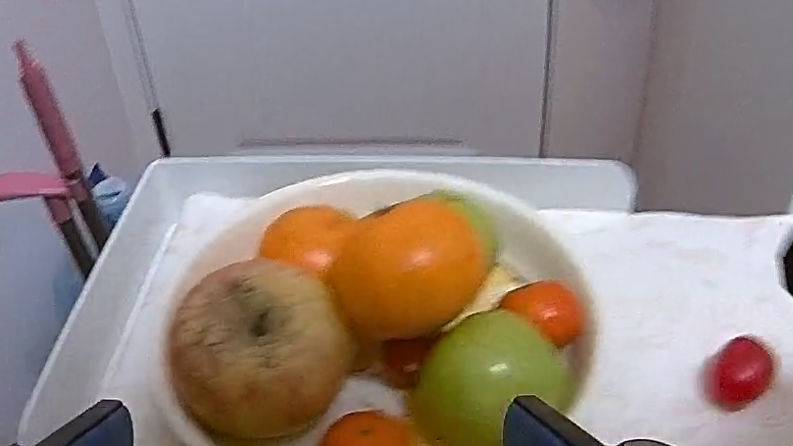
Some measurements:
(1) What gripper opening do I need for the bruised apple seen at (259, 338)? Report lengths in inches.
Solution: 2.7 in
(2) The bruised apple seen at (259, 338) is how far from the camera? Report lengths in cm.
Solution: The camera is 27.1 cm from the bruised apple seen at (259, 338).
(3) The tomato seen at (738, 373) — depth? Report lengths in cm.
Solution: 27.8 cm, roughly.
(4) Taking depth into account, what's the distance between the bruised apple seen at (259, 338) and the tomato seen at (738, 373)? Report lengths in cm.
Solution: It comes to 20.7 cm.
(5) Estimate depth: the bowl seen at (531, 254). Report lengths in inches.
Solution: Roughly 13.8 in.
